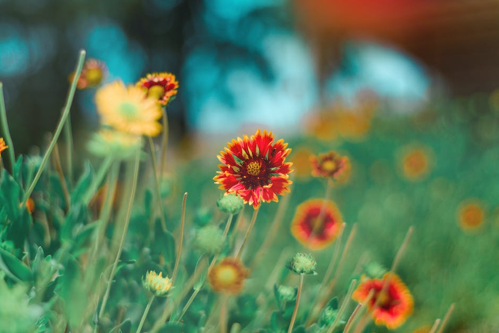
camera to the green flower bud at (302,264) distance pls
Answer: 55.3 cm, roughly.
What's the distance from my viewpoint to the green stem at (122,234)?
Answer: Roughly 54.4 cm from the viewpoint.
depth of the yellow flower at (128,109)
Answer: 50.6 cm, roughly.
